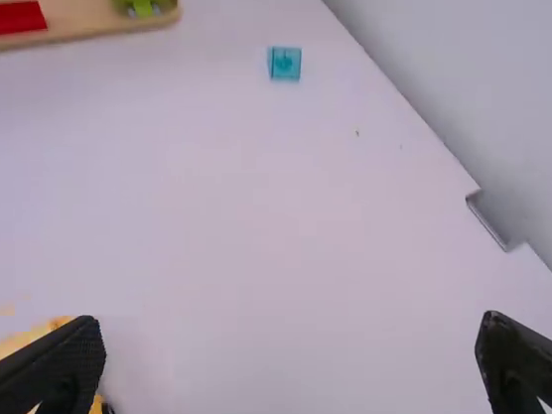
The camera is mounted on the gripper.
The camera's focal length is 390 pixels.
What's the grasp width for the teal block?
A. 0.8 cm B. 1.7 cm C. 3.6 cm D. 7.4 cm

C

From this vantage point, how far off is the teal block?
A. 26.2 cm B. 16.4 cm C. 41.9 cm

C

